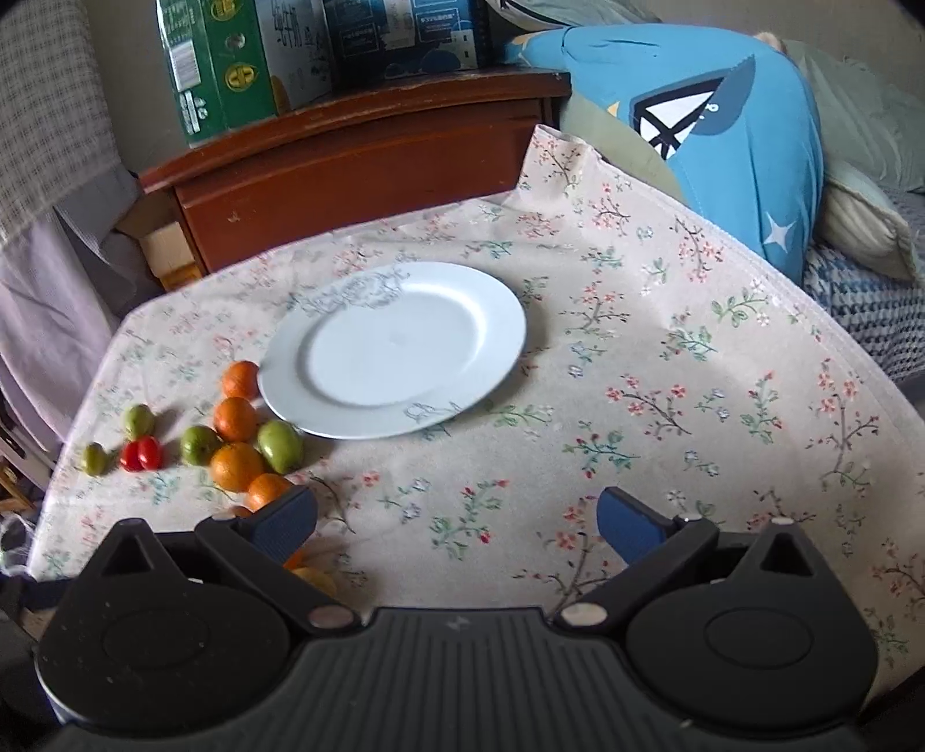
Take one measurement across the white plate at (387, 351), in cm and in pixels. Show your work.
True size ~ 20.2 cm
Edge pixels: (258, 379), (525, 321)
Apparent size = sqrt((525 - 258)**2 + (379 - 321)**2) = 273 px
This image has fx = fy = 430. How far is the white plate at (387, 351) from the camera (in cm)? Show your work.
Distance from the camera = focal length * true size / apparent size = 430 * 20.2 / 273 = 31.8 cm
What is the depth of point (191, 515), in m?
0.235
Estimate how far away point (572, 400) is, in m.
0.267
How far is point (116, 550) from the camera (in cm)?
6.1
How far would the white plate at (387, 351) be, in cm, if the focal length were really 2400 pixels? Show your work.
Distance from the camera = focal length * true size / apparent size = 2400 * 20.2 / 273 = 177.6 cm
